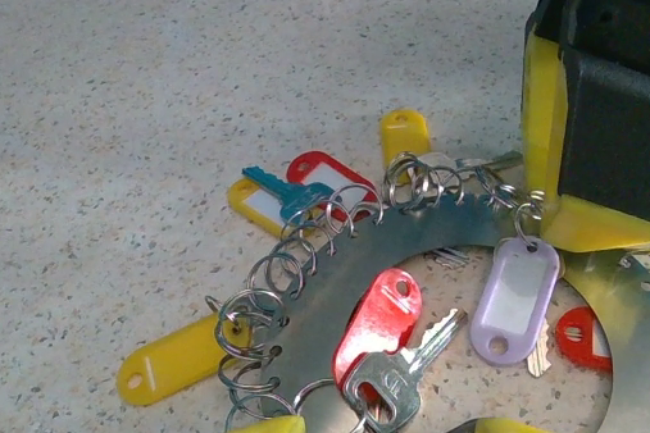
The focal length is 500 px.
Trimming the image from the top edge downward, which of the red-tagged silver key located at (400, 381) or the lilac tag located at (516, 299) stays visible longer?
the red-tagged silver key
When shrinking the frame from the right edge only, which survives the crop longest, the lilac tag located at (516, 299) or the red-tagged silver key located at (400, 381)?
the red-tagged silver key
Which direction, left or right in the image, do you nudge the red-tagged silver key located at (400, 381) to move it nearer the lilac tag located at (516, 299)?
right
